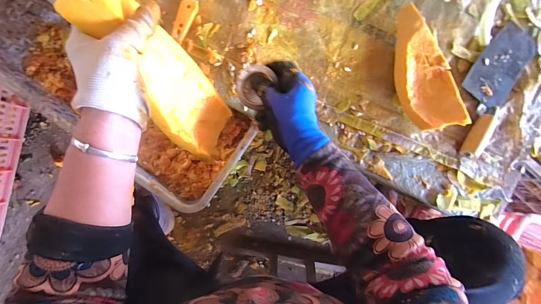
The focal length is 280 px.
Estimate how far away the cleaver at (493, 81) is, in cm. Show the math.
Opposite edges: (526, 29), (460, 153)
True size ≈ 25.7 cm
Size in pixels = √((526 - 460)² + (153 - 29)²) = 140 px
Depth = focal length × true size / size in pixels = 280 × 25.7 / 140 = 51.4 cm
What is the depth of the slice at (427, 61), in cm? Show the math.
Opposite edges: (402, 7), (449, 126)
True size ≈ 22.2 cm
Size in pixels = √((449 - 402)² + (126 - 7)²) = 128 px
Depth = focal length × true size / size in pixels = 280 × 22.2 / 128 = 48.6 cm
